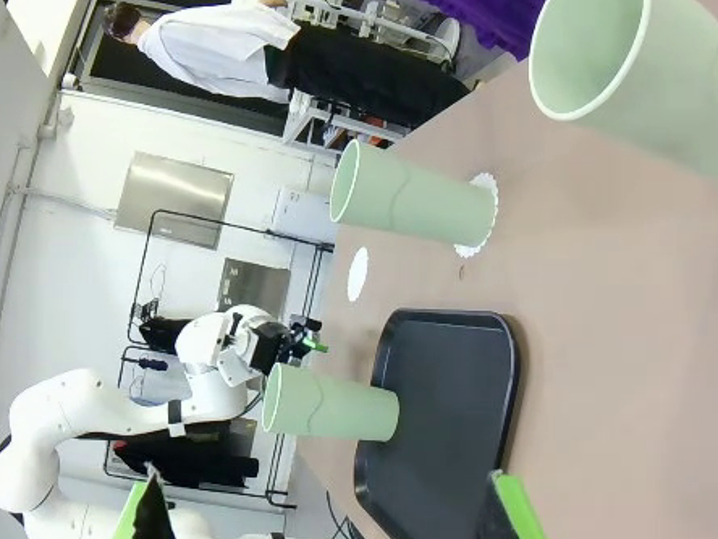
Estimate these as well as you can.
**Question:** Tell me the distance from the viewpoint to the tray at (440, 441).
A. 0.29 m
B. 0.59 m
C. 0.14 m
D. 1.21 m
**Answer:** B. 0.59 m

**Question:** Say the depth of pixel (190, 60).
A. 2.36 m
B. 4.62 m
**Answer:** A. 2.36 m

**Question:** how far is it pixel (190, 60) to the tray at (440, 441)
A. 2.22 m
B. 1.49 m
C. 3.32 m
D. 4.96 m
**Answer:** A. 2.22 m

**Question:** Compare pixel (251, 101) with pixel (503, 366): which one is closer to the camera?
A. pixel (251, 101)
B. pixel (503, 366)
**Answer:** B. pixel (503, 366)

**Question:** Which is closest to the camera between pixel (406, 110) and pixel (120, 483)?
A. pixel (120, 483)
B. pixel (406, 110)
**Answer:** B. pixel (406, 110)

**Question:** Can you tell how far pixel (94, 118) is from the camera?
A. 0.87 m
B. 1.46 m
C. 4.14 m
D. 2.46 m
**Answer:** C. 4.14 m

**Question:** How far does pixel (269, 46) lie from the point of view of this shot?
A. 8.97 m
B. 4.51 m
C. 2.26 m
D. 17.85 m
**Answer:** C. 2.26 m

